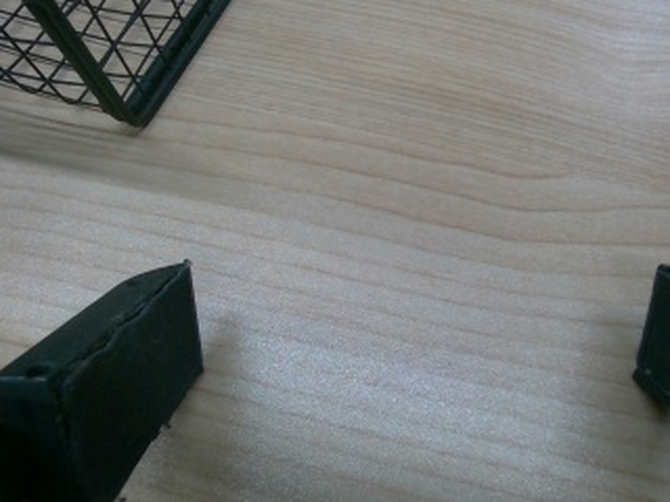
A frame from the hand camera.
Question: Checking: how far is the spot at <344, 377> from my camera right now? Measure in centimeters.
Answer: 9.5 cm

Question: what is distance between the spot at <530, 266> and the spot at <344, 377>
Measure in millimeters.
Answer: 49 mm

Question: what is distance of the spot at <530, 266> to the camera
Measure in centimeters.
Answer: 10.2 cm

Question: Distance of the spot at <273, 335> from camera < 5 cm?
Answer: Nope

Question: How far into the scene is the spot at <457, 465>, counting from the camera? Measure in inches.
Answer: 3.4 in

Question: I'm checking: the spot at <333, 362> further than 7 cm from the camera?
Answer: Yep

